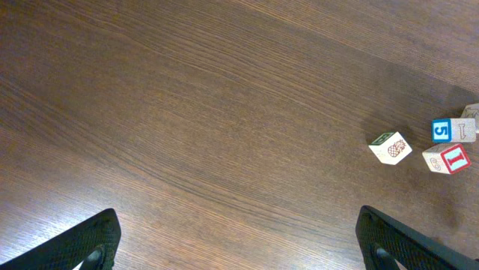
[request] Check whether the pineapple block at pixel (390, 147) measures more than 60 millimeters from side to side.
[reply] no
[request] camera to the red-bordered block at pixel (454, 157) distance pls
Use millimeters.
[reply] 300 millimeters
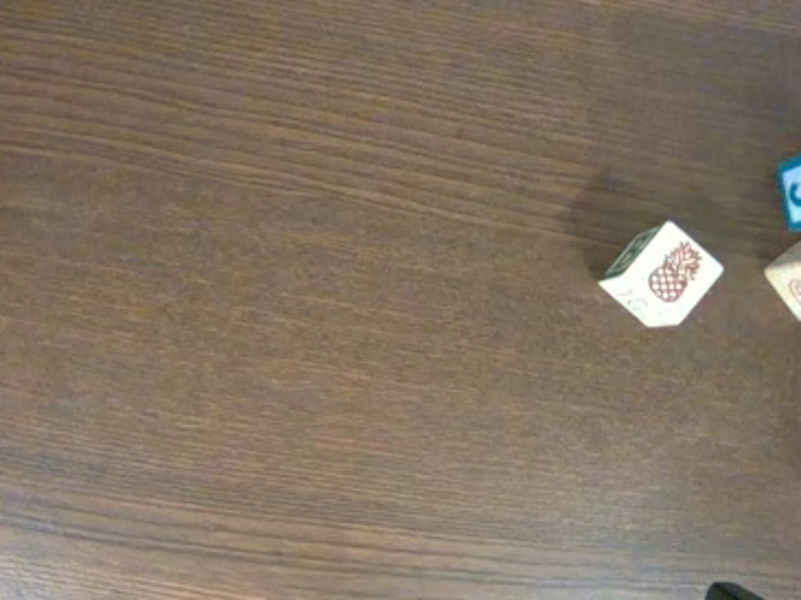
[request] camera to the pineapple block at pixel (662, 277) distance pls
Use millimeters.
[reply] 282 millimeters
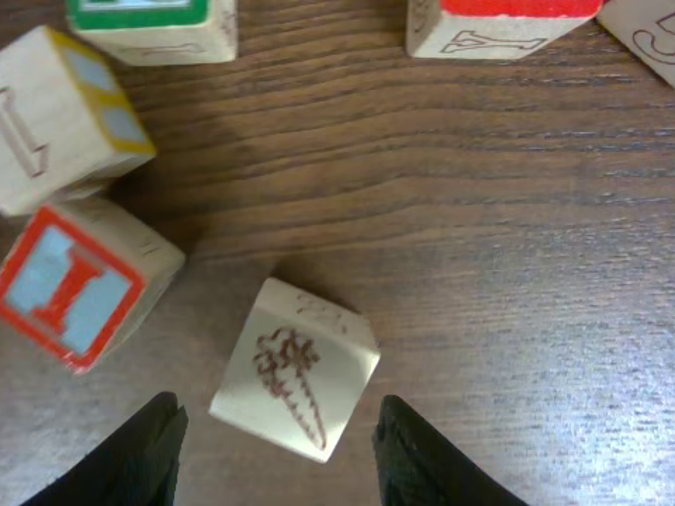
[request] camera to the red-bordered block at pixel (65, 288) distance pls
Use millimeters.
[reply] 102 millimeters
